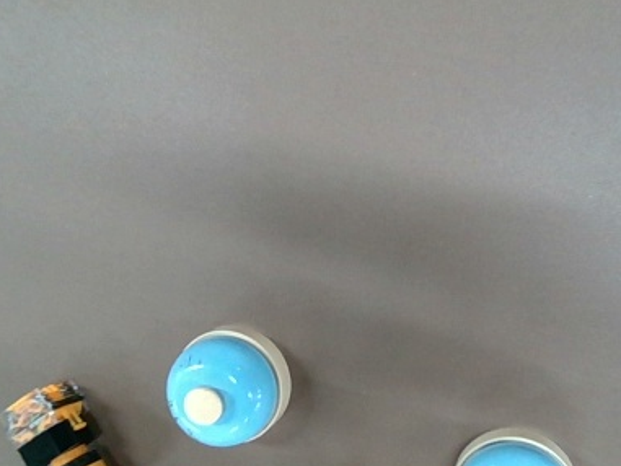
Input: Given 230 millimetres, is the spot at pixel (463, 419) nearer the camera than that? (Y/N)
Output: N.
Input: How far into the scene is the spot at pixel (325, 328), counting from the camera? A rough figure will do.
Output: 338 millimetres.
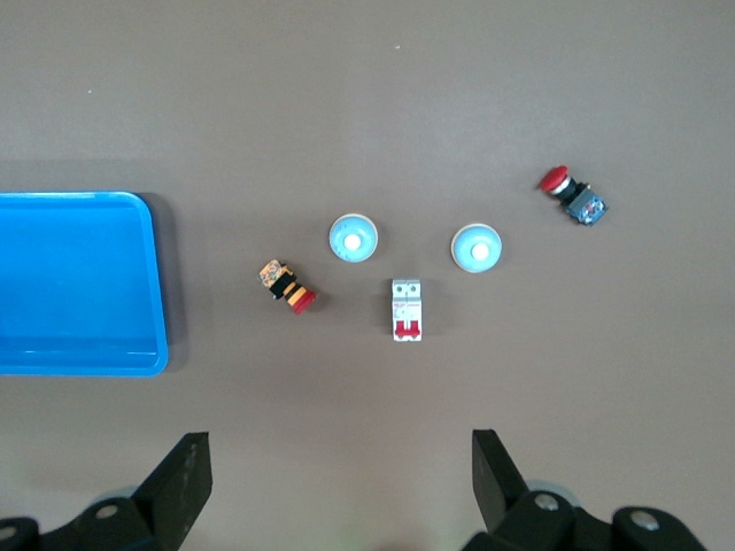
Input: Given 230 millimetres, is the spot at pixel (363, 231) nearer the camera than that? (Y/N)
Output: N.
Input: How far into the scene is the spot at pixel (716, 429), counting from the camera? A rough figure will do.
Output: 621 millimetres.
